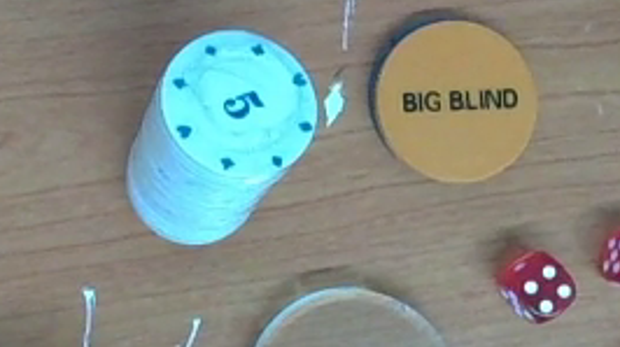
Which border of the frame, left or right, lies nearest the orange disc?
right
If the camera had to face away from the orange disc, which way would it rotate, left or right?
left
